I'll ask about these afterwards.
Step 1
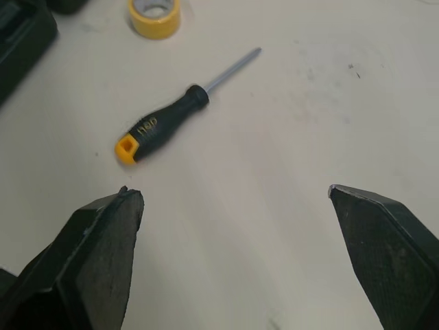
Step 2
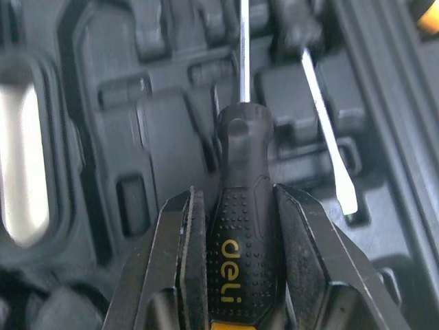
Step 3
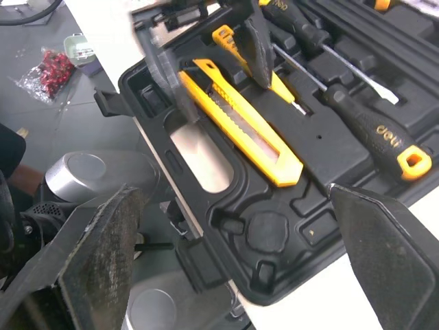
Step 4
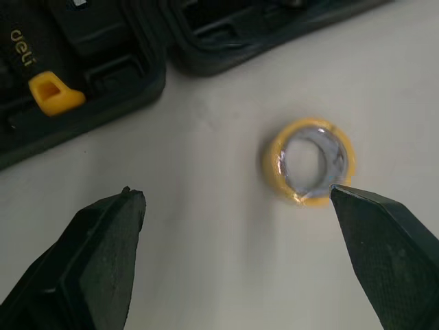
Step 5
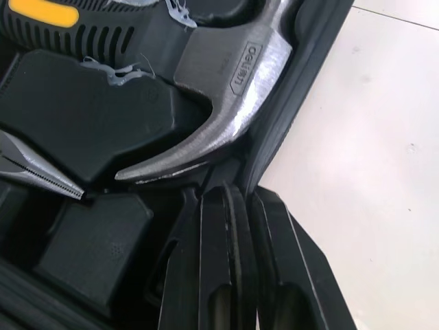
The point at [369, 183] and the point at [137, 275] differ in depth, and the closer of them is the point at [137, 275].
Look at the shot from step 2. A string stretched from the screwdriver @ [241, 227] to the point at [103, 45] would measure 126 mm.
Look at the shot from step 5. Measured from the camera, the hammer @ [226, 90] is 96 mm away.
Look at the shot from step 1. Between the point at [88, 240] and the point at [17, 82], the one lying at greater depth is the point at [17, 82].
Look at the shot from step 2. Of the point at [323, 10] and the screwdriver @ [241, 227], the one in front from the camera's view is the screwdriver @ [241, 227].
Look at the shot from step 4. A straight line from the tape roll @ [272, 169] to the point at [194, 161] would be 42 mm long.
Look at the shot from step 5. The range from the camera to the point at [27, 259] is 98 mm.
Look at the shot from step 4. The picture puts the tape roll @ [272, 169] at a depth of 137 mm.
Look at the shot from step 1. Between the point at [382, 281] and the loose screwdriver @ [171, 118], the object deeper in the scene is the loose screwdriver @ [171, 118].
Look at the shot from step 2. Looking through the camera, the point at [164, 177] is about 121 mm away.
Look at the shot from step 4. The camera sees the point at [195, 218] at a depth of 143 mm.
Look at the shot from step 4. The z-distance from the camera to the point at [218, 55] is 129 mm.
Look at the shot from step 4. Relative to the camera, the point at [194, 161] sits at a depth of 147 mm.
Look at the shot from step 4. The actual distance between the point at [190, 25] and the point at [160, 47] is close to 25 mm.
